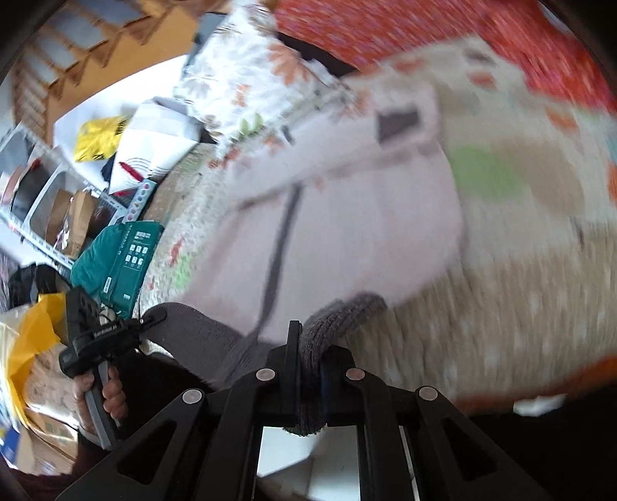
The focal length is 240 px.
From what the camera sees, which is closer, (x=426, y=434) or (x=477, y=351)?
(x=426, y=434)

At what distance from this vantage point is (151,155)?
0.74m

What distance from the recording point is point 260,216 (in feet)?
1.21

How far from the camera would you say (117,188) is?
2.383 feet

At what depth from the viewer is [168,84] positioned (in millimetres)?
662

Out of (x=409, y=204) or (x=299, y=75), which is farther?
(x=299, y=75)

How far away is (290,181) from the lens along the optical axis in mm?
367

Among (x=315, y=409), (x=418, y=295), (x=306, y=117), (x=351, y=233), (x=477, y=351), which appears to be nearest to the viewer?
(x=315, y=409)

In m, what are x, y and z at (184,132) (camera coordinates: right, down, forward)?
(-0.489, -0.536, 0.758)

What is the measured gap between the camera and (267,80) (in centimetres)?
48.2

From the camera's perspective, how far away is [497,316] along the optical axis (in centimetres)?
13.1

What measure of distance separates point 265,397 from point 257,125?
695 millimetres

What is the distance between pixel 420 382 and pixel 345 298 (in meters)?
0.10

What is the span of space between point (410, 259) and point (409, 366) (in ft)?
0.30

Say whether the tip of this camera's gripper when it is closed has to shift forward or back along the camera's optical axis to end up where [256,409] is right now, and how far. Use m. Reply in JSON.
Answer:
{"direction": "back", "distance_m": 0.066}

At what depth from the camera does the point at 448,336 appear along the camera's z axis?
14.9cm

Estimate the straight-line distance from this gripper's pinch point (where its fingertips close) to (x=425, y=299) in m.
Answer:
0.10

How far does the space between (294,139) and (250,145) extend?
0.21m

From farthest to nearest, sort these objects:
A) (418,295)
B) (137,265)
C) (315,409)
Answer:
(137,265) > (418,295) > (315,409)

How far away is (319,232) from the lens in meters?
0.28

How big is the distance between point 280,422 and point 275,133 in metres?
0.58

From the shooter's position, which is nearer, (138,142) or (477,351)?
(477,351)

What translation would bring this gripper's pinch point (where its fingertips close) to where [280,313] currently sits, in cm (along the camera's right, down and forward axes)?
(-2.8, 1.7, 12.5)

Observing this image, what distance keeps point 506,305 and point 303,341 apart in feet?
0.51

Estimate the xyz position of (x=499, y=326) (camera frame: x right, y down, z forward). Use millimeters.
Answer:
(144, 46, 126)

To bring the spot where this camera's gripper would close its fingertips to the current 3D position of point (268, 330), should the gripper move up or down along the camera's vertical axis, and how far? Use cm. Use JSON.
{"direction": "down", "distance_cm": 3.6}

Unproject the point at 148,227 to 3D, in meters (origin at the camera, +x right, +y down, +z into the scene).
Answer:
(-0.530, -0.126, 0.668)
